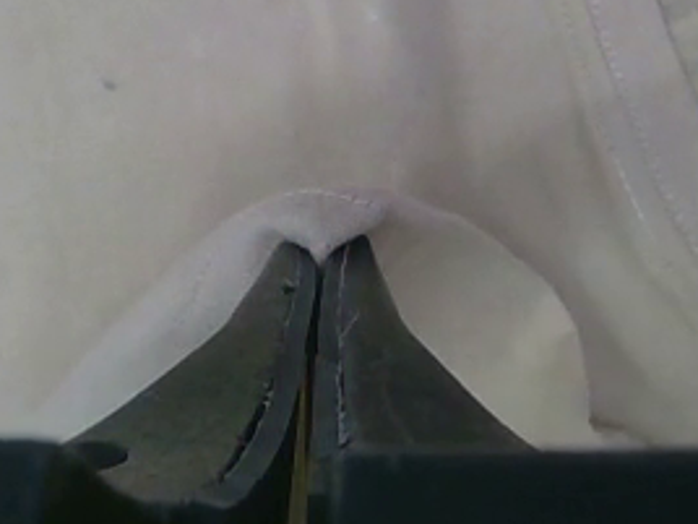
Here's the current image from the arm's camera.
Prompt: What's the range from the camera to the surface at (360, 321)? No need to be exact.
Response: 11 cm

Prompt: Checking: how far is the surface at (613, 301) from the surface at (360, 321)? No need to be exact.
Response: 16 cm

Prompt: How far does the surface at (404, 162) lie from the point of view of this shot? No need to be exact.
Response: 26 cm

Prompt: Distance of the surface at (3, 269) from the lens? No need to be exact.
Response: 28 cm

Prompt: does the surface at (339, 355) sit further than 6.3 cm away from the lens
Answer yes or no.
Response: yes

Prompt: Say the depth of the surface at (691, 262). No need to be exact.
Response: 25 cm

